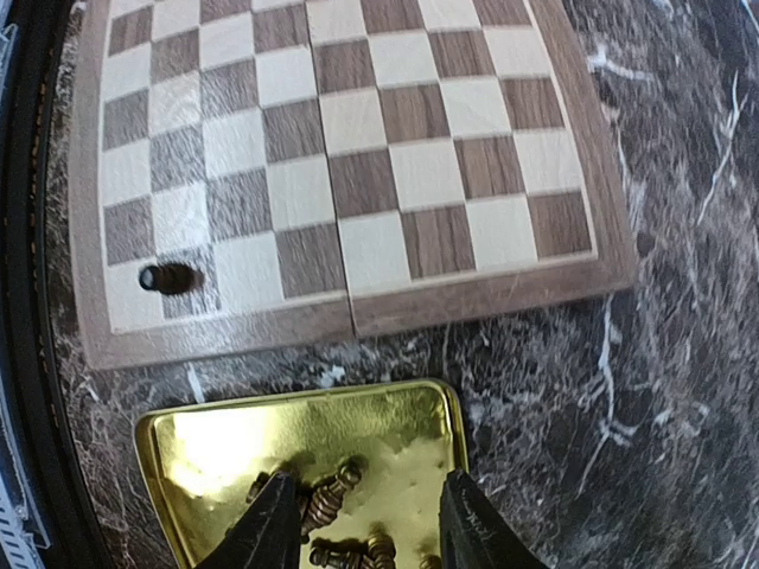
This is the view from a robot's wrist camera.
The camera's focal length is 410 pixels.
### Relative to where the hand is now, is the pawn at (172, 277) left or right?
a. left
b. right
a.

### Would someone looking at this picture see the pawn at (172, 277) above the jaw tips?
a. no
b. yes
b.

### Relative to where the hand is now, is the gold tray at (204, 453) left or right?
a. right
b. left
b.

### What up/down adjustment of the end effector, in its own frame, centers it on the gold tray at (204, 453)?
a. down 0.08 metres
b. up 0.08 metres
a.

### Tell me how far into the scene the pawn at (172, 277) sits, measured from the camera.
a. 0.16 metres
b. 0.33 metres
a.

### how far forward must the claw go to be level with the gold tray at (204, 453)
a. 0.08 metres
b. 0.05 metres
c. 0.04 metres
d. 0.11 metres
a.

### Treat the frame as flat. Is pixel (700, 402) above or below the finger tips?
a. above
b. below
a.

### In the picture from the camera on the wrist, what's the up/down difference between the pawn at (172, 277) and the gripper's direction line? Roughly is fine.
Up 0.02 metres.

